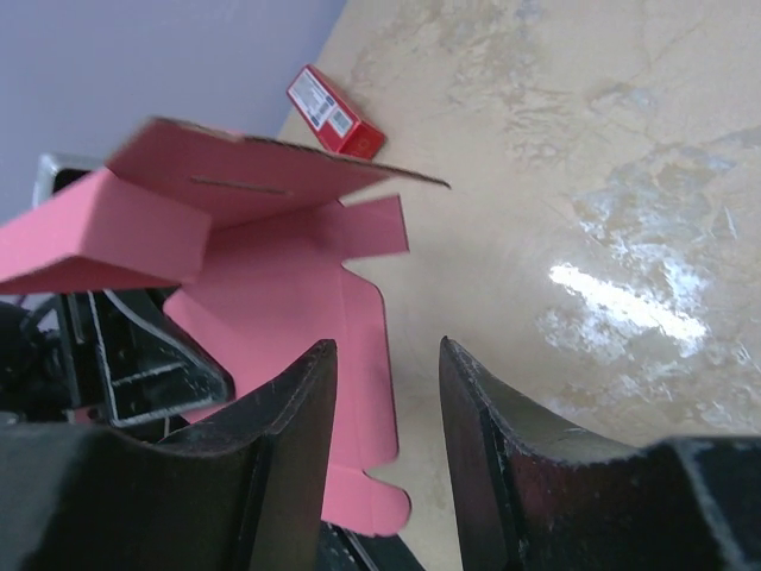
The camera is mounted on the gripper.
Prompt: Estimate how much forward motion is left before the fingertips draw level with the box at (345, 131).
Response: roughly 343 millimetres

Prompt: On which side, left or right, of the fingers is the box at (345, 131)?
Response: left

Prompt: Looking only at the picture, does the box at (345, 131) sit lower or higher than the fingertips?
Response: higher

